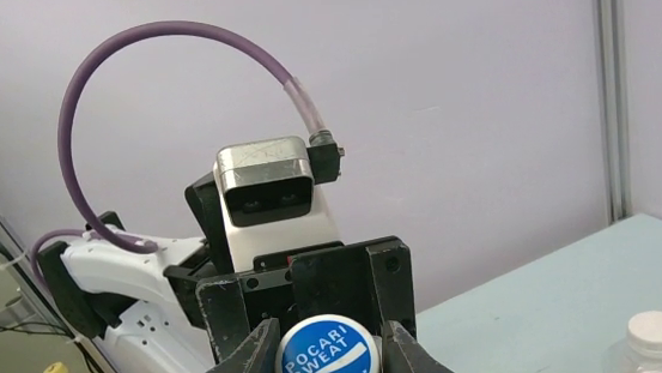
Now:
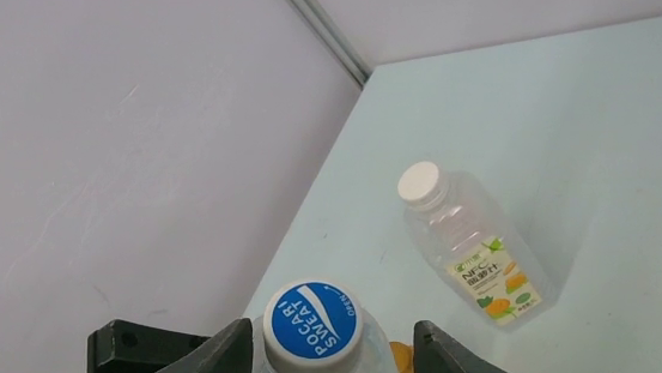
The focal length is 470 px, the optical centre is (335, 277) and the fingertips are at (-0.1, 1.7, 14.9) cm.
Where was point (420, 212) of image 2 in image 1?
[637, 354]
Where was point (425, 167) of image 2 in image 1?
out of view
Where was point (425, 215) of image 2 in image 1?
[639, 359]
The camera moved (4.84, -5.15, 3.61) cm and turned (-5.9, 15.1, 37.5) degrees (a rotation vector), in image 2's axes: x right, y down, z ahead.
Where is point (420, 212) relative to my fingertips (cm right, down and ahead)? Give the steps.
Match in image 1: (637, 354)
Lens distortion: small
Corrected for the turn = (637, 354) rotated by (5.9, -15.1, -37.5) degrees = (465, 161)
Disparity in y = 161 - 212 = -51 px
Pixels from centre = 161 - 277 = -116 px
Depth = (focal length · move down - pixels from centre · move ahead) / disparity = (470 · (-5.15) - (-116) · 3.61) / (-51) = (-2420.5 - (-418.76)) / (-51) = -2001.74 / (-51) = 39.2 cm
Right of the camera = (x - centre x) · depth / focal length = (420 - 335) · 39.2 / 470 = 7.1 cm
Down from the camera = (y - centre y) · depth / focal length = (212 - 277) · 39.2 / 470 = -5.4 cm
Offset = (right, down, depth) - fingertips = (7.1, -5.4, 39.2) - (-0.1, 1.7, 14.9) = (7.2, -7.1, 24.3) cm
Would the fingertips close on that exact spot? no
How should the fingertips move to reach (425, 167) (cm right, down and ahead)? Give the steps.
Match in image 1: out of view, so can't triangulate
Estimated depth ≈ 38.2 cm
Right of the camera = (x - centre x) · depth / focal length = (425 - 335) · 38.2 / 470 = 7.3 cm
Down from the camera = (y - centre y) · depth / focal length = (167 - 277) · 38.2 / 470 = -8.9 cm
Offset = (right, down, depth) - fingertips = (7.3, -8.9, 38.2) - (-0.1, 1.7, 14.9) = (7.4, -10.6, 23.3) cm
Would the fingertips close on that exact spot? no
